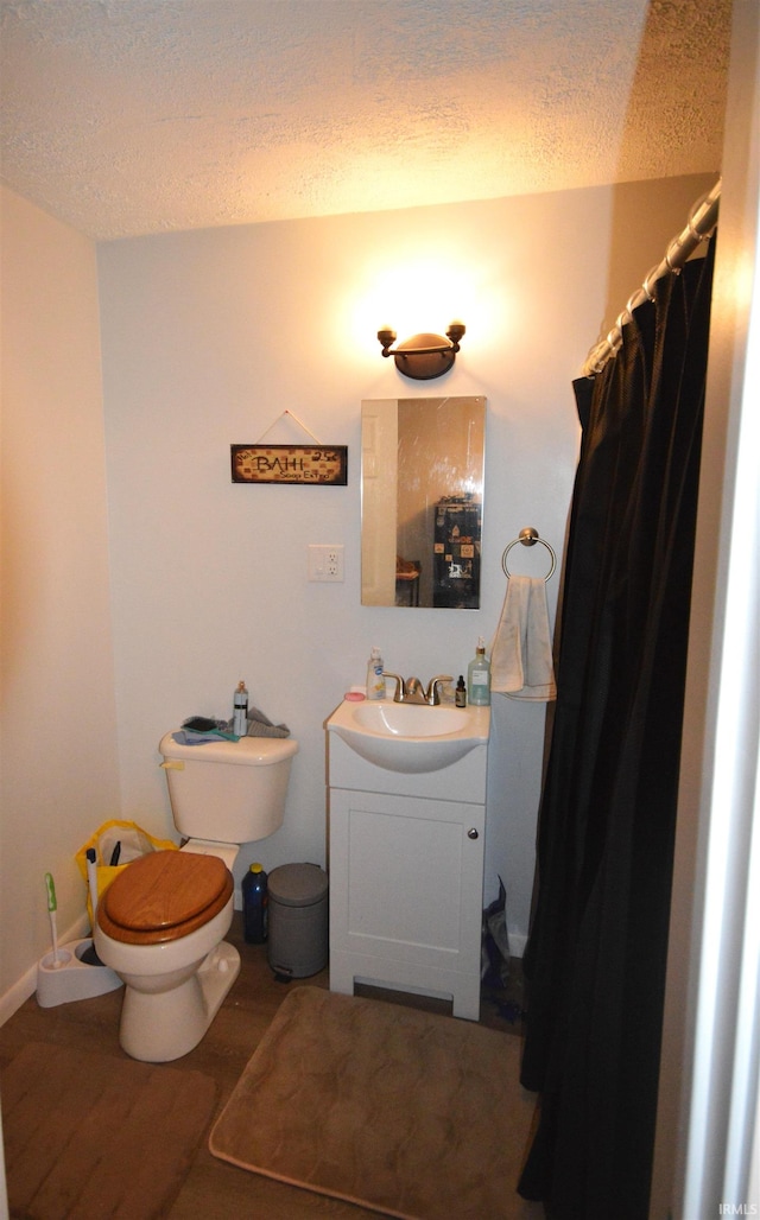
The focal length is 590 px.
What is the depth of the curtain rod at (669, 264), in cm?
89.0
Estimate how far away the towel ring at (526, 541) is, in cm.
191.7
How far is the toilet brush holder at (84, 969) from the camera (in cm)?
189.8
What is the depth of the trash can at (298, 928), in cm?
199.0
